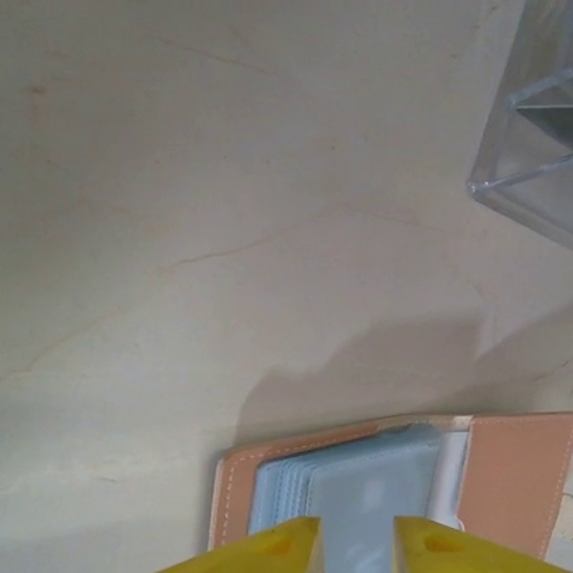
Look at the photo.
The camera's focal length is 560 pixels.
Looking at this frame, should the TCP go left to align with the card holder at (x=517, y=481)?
no
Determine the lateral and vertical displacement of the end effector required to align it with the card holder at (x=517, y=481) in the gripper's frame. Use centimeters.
right 6.7 centimetres; down 8.0 centimetres
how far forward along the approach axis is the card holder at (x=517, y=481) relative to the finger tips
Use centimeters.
11.0 centimetres
